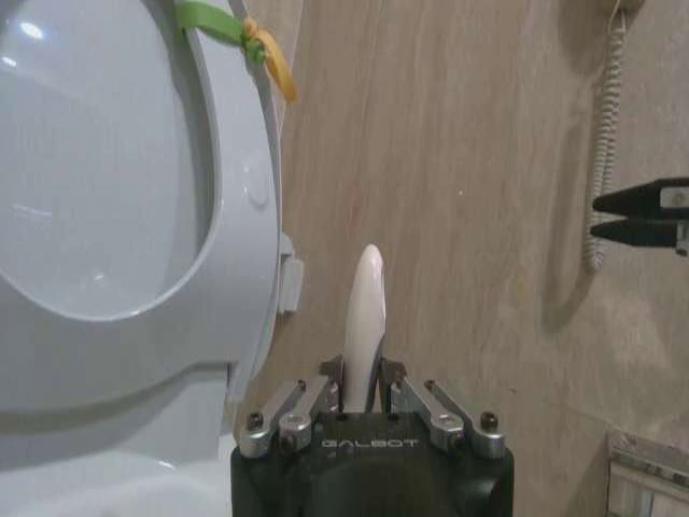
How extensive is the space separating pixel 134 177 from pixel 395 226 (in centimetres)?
45.6

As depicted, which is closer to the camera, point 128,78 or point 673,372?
point 128,78

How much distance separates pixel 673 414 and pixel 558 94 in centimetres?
36.6

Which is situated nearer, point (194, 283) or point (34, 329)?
point (34, 329)

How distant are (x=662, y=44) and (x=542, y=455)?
45.8 centimetres

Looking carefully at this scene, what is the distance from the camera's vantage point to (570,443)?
0.484 m

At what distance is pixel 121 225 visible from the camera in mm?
360

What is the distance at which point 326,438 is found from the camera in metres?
0.132

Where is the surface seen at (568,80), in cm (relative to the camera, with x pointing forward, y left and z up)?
(54.0, -34.5, 21.1)

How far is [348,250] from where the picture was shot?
2.466 feet

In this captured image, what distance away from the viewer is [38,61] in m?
0.310

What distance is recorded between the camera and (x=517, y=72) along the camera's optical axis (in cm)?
58.9

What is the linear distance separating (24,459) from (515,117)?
69.8 centimetres

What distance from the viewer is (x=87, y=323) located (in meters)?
0.288

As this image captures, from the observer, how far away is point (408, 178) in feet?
2.268

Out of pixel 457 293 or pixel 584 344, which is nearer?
pixel 584 344

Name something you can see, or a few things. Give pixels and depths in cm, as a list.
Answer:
- pale handle (366, 312): 20.0 cm

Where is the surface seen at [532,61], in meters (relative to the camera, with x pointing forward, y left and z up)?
(0.576, -0.307, 0.248)
